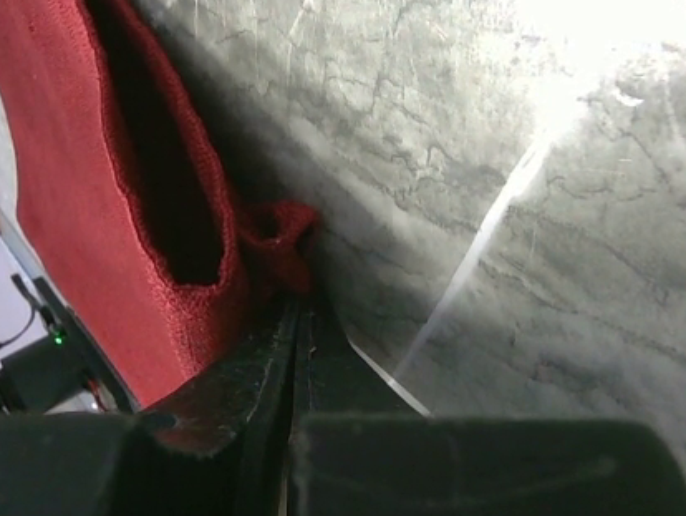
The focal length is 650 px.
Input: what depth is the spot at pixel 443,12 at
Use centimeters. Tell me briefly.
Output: The z-distance from the camera to the spot at pixel 443,12 is 8.3 cm.
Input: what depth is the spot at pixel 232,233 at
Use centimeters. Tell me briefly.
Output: The z-distance from the camera to the spot at pixel 232,233 is 13.4 cm.
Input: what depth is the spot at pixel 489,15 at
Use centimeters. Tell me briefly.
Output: The z-distance from the camera to the spot at pixel 489,15 is 7.8 cm.
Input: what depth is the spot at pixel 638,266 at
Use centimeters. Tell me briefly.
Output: The z-distance from the camera to the spot at pixel 638,266 is 7.8 cm.
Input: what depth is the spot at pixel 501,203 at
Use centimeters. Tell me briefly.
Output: The z-distance from the camera to the spot at pixel 501,203 is 9.1 cm.
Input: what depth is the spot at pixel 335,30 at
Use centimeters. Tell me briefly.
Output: The z-distance from the camera to the spot at pixel 335,30 is 10.2 cm.
